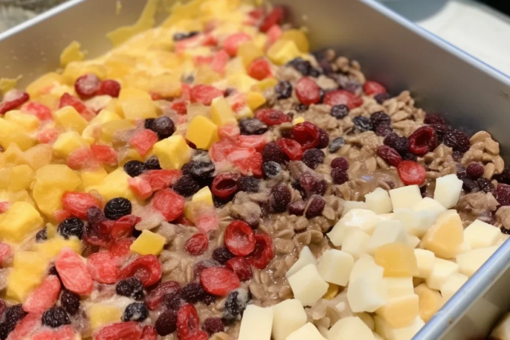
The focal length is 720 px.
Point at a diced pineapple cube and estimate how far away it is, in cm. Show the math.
Location: (172, 152)
Endpoints: (152, 151), (192, 151)
Span in the image = 192 - 152 = 40 px
Actual span ≈ 1.7 cm
Depth = focal length × actual span / span in the image = 720 × 1.7 / 40 = 30.6 cm
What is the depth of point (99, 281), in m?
0.28
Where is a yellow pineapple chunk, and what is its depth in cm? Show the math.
Location: (445, 235)
Endpoints: (436, 255), (455, 210)
Span in the image = √((455 - 436)² + (255 - 210)²) = 49 px
Actual span ≈ 1.9 cm
Depth = focal length × actual span / span in the image = 720 × 1.9 / 49 = 27.9 cm
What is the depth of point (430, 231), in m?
0.28
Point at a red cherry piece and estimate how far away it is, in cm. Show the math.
Location: (73, 272)
Endpoints: (61, 250), (87, 294)
Span in the image = √((87 - 61)² + (294 - 250)²) = 51 px
Actual span ≈ 2.0 cm
Depth = focal length × actual span / span in the image = 720 × 2.0 / 51 = 28.2 cm
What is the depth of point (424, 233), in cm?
28.0
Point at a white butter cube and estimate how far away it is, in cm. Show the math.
Location: (353, 222)
Endpoints: (327, 236), (376, 214)
Span in the image = √((376 - 327)² + (236 - 214)²) = 54 px
Actual span ≈ 2.1 cm
Depth = focal length × actual span / span in the image = 720 × 2.1 / 54 = 28.0 cm
